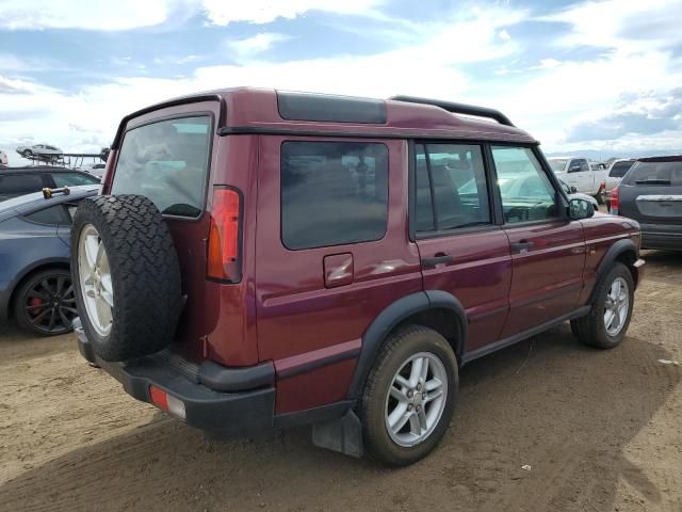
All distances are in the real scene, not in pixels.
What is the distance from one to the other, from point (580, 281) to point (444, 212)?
5.54 ft

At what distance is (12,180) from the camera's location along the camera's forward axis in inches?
342

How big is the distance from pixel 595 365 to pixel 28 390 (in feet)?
14.4

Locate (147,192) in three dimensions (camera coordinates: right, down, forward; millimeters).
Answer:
(-1038, -340, 2854)

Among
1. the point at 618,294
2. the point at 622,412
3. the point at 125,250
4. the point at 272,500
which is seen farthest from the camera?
the point at 618,294

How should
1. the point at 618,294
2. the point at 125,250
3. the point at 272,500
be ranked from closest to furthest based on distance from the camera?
the point at 125,250 < the point at 272,500 < the point at 618,294

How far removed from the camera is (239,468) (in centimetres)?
295

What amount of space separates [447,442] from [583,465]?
2.44 ft

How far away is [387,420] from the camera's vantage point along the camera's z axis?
9.04ft

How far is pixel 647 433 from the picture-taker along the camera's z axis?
3.23m

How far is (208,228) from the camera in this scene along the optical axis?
228cm

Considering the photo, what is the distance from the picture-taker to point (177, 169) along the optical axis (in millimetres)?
2621

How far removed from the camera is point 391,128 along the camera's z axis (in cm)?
275

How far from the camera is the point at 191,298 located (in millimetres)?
2400

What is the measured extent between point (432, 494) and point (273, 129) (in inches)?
76.6

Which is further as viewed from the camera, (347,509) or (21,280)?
(21,280)

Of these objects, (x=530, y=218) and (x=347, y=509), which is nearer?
(x=347, y=509)

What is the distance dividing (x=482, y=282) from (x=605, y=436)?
1183 millimetres

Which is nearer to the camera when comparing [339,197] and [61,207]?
[339,197]

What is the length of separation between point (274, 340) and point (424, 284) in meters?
0.95

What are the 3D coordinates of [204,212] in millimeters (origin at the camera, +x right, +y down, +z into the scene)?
(-595, -188, 2311)

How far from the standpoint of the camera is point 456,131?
10.4 feet

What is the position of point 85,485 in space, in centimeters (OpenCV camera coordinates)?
(-135, 121, 280)
